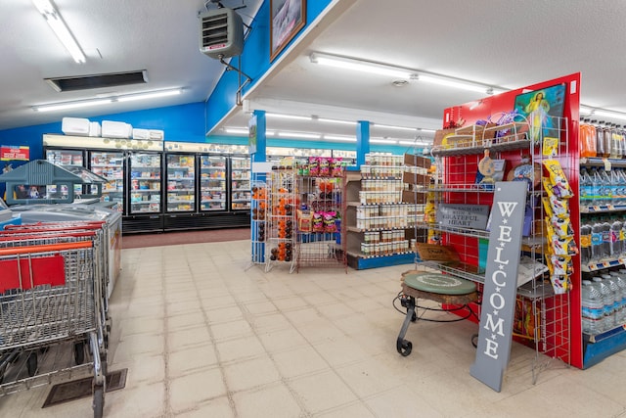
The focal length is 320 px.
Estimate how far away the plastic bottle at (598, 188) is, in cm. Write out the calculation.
Edge pixels: (598, 171), (597, 200)
Physical size ≈ 23.5 cm
Size in the image = √((598 − 597)² + (200 − 171)²) = 29 px
Distance = focal length × physical size / size in the image = 320 × 23.5 / 29 = 259.3 cm
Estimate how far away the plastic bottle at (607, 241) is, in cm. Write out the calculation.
Edge pixels: (605, 222), (608, 256)
Physical size ≈ 28.8 cm
Size in the image = √((608 − 605)² + (256 − 222)²) = 34 px
Distance = focal length × physical size / size in the image = 320 × 28.8 / 34 = 271.1 cm
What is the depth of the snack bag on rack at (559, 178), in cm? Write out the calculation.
Edge pixels: (549, 158), (565, 198)
Physical size ≈ 28.7 cm
Size in the image = √((565 − 549)² + (198 − 158)²) = 43 px
Distance = focal length × physical size / size in the image = 320 × 28.7 / 43 = 213.6 cm
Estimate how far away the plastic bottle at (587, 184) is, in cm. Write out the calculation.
Edge pixels: (585, 168), (586, 205)
Physical size ≈ 28.7 cm
Size in the image = √((586 − 585)² + (205 − 168)²) = 37 px
Distance = focal length × physical size / size in the image = 320 × 28.7 / 37 = 248.2 cm
